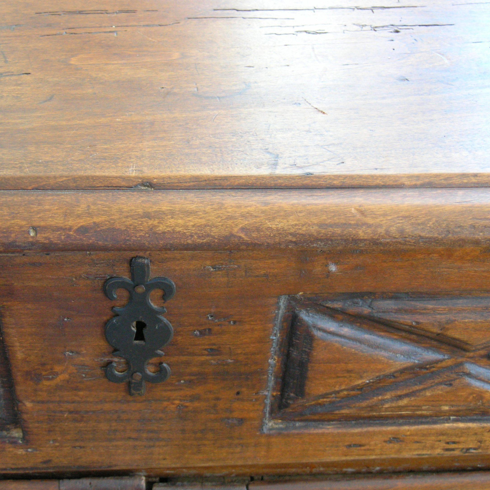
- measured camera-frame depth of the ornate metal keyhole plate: 51 centimetres
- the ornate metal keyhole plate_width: 4 centimetres
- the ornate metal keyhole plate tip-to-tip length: 9 centimetres
